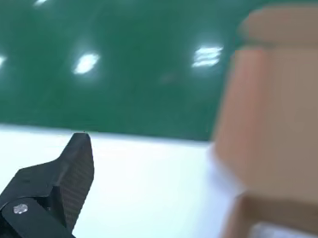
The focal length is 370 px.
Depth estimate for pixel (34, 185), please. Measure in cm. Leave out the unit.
11.4

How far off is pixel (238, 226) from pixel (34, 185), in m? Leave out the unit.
0.281

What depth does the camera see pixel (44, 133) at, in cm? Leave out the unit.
56.4

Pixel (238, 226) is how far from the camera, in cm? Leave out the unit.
35.6

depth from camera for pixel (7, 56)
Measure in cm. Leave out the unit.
71.1

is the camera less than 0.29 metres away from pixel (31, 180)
Yes

